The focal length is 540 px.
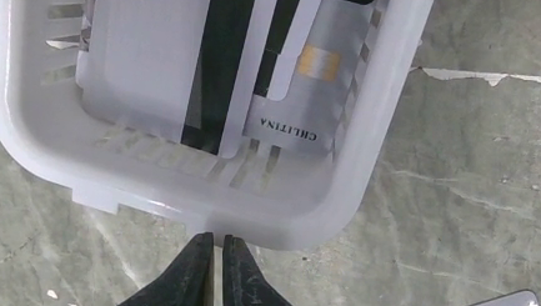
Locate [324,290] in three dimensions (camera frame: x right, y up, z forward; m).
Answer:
(0.019, -0.050, 0.194)

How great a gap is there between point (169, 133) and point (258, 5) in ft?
0.160

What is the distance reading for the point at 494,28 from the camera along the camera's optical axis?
0.532 feet

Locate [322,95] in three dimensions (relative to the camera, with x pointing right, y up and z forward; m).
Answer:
(0.015, 0.017, 0.164)

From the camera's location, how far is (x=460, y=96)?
0.169 meters

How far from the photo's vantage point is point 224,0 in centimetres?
15.7

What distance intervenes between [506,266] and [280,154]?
8.5cm

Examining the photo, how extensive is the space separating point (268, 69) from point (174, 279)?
7.7 centimetres

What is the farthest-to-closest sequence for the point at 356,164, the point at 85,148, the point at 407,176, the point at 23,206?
the point at 23,206 > the point at 407,176 > the point at 85,148 > the point at 356,164

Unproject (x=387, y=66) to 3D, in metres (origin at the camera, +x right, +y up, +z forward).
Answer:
(0.026, 0.019, 0.124)

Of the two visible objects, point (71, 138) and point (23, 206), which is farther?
point (23, 206)

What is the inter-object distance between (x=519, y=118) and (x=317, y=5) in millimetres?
71

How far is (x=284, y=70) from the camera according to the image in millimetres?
162

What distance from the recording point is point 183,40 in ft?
0.535

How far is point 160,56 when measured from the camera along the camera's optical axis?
0.545 ft

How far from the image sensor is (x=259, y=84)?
0.536ft

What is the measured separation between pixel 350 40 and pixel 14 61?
0.307 feet

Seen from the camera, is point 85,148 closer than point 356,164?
No

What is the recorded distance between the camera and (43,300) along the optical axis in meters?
0.215

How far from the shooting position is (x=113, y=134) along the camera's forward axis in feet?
0.551

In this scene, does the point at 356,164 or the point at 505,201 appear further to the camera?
the point at 505,201

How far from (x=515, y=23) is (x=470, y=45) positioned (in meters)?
0.013

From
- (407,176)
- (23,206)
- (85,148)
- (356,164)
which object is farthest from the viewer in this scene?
(23,206)
